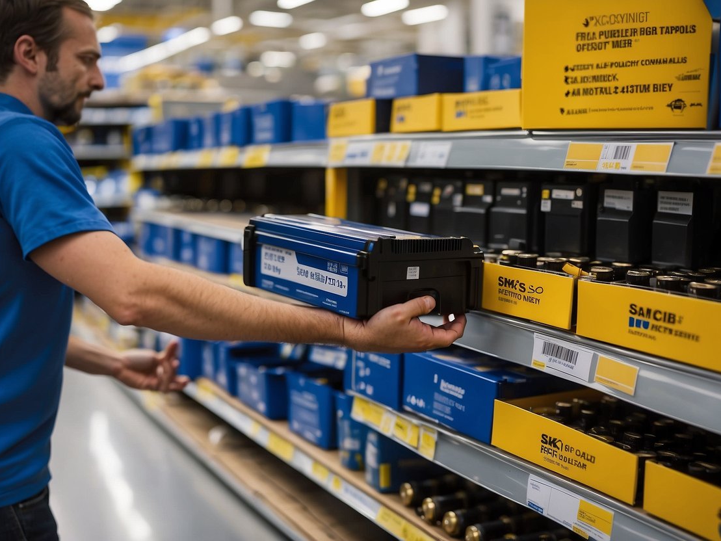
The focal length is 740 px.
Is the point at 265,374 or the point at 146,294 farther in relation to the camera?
the point at 265,374

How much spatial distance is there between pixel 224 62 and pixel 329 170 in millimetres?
13486

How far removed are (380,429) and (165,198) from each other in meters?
3.59

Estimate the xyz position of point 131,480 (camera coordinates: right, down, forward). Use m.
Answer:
(-1.05, 0.96, 3.41)

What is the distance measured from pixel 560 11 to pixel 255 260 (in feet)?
2.96

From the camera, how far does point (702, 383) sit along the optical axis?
1.19 m

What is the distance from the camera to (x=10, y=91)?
65.3 inches

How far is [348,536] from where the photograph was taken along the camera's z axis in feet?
8.21

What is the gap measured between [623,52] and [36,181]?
110cm

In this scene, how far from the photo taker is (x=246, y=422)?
3.15 metres

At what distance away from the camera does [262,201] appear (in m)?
4.42

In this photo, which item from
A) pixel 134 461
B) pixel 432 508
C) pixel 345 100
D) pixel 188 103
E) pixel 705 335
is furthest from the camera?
pixel 188 103

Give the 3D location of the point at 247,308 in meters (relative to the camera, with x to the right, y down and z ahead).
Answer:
(-0.21, 0.07, 1.37)

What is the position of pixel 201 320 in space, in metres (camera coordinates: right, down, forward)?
(-0.29, 0.09, 1.35)

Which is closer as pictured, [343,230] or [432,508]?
[343,230]

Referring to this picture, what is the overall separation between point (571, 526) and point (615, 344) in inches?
15.2

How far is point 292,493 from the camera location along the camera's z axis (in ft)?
9.58

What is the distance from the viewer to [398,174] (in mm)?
2434

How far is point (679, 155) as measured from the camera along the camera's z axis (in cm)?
126

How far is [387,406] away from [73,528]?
5.38 ft

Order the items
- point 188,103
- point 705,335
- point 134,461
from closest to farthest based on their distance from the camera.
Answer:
point 705,335
point 134,461
point 188,103

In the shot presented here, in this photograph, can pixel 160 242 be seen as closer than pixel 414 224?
No

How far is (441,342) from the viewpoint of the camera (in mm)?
1440
